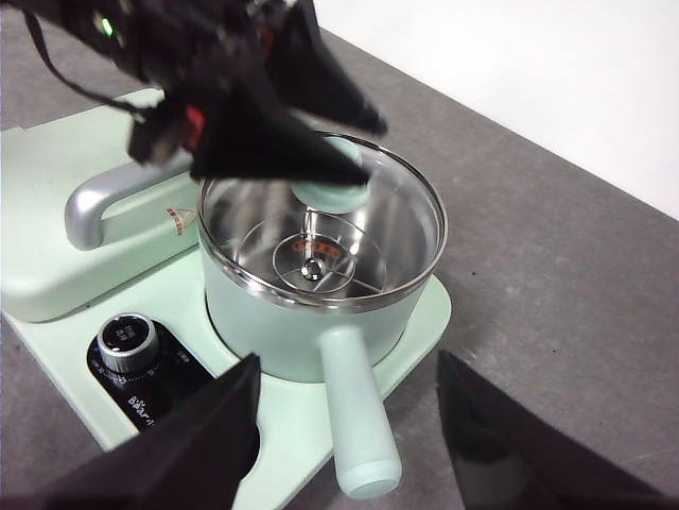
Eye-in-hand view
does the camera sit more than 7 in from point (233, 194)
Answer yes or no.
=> yes
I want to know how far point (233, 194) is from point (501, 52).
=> ~49.9 cm
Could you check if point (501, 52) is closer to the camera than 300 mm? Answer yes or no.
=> no
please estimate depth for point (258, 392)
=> ~11.9 cm
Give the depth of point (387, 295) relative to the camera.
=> ~26.6 cm
